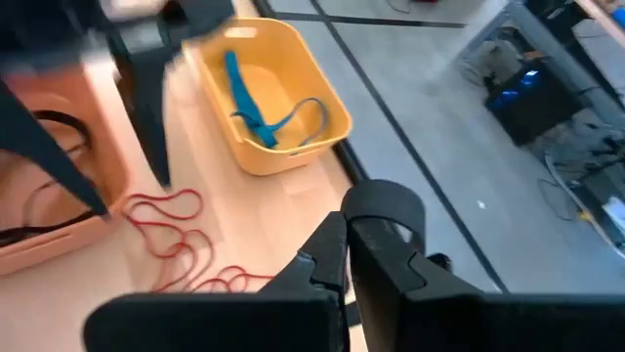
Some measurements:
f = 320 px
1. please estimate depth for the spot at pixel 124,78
17.0 centimetres
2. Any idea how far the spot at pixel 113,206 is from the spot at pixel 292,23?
206.0 centimetres
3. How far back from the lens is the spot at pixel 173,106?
39.8 centimetres
